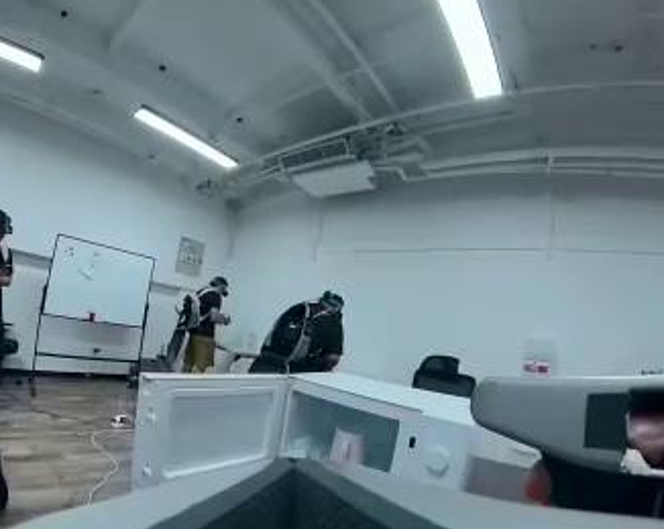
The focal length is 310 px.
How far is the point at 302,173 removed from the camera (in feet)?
11.700

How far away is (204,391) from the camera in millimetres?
528

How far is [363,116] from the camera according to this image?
306.9 cm

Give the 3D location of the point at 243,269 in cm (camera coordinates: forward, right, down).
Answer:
(469.9, -138.1, 6.2)

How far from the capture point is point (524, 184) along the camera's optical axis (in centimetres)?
295.7

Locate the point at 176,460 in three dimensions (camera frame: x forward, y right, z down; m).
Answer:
(0.472, -0.296, 0.377)

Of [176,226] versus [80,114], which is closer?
[80,114]

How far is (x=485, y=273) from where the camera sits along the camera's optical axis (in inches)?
114.66

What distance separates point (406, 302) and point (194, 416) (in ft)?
9.611

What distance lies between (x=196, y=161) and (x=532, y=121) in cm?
407.6

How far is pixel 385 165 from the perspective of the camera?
3169mm

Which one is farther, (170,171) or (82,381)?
(170,171)

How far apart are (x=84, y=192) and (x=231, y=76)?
7.417 feet

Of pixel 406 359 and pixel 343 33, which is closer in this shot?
pixel 343 33

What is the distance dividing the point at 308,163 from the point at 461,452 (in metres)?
3.268

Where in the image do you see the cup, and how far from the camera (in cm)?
(345, 446), 64.2 cm

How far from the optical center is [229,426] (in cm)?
57.6

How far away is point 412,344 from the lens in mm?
3063
